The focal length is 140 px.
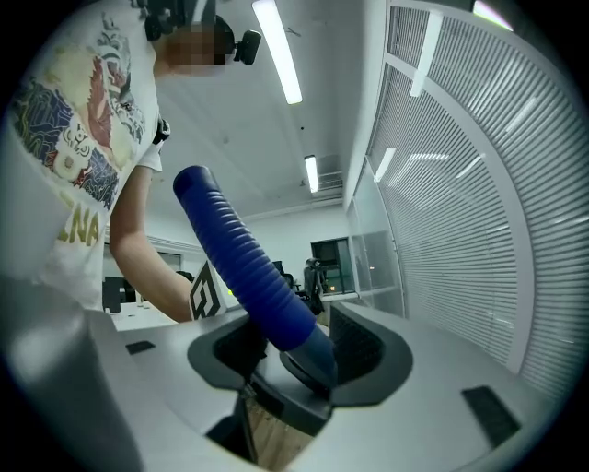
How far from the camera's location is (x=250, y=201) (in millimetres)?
4505

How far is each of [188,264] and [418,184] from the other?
5742 millimetres

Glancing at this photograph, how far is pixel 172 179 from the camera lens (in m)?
2.727

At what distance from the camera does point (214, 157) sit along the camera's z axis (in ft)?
8.494

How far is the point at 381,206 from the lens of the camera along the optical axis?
157.3 cm

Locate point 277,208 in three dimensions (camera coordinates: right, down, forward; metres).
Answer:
(-0.638, -0.895, 4.460)

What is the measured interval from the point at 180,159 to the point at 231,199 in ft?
6.609

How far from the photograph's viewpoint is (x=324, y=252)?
431.3cm

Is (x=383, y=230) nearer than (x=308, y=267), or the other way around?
(x=383, y=230)

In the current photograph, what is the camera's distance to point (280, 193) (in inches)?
172.62

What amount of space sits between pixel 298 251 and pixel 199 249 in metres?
3.508

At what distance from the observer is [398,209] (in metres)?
1.211

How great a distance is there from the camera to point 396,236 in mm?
1332

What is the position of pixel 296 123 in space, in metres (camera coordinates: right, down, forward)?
(-0.003, -2.238, 2.301)

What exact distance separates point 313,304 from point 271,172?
3.277m

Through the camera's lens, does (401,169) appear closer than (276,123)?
Yes

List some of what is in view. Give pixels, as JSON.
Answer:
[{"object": "blue ribbed grip", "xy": [249, 266]}]

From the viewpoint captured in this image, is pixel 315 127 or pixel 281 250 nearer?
pixel 315 127
